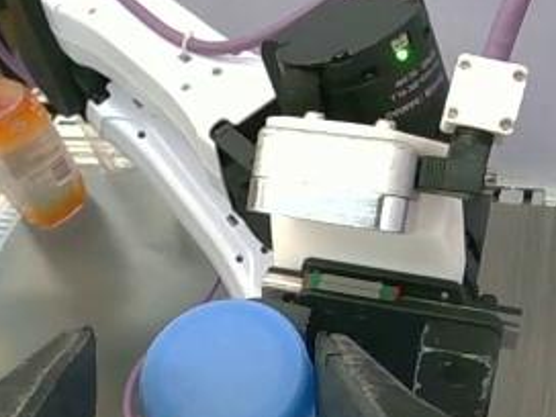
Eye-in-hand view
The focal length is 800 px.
Question: What's the camera's distance to the spot at pixel 405,399?
A. 107 mm
B. 61 mm
C. 190 mm
D. 337 mm
Answer: A

Question: Compute the depth of the spot at pixel 514,15 in camera coordinates.
A. 374 mm
B. 1086 mm
C. 220 mm
D. 638 mm
Answer: C

Question: what is distance of the spot at pixel 344,148 to the camera
A. 106 mm
B. 207 mm
C. 54 mm
D. 402 mm
Answer: B

Question: Say how much deeper the spot at pixel 505,276 sits than the spot at pixel 150,62.
A. 274 mm
B. 481 mm
Answer: A

Question: For the log: distance between the spot at pixel 505,276 and the spot at pixel 150,62?
A. 406 mm
B. 222 mm
C. 743 mm
D. 1358 mm
Answer: A

Question: Need to know how much deeper the spot at pixel 129,309 is than the spot at pixel 326,379.
A. 916 mm
B. 1291 mm
C. 649 mm
Answer: C

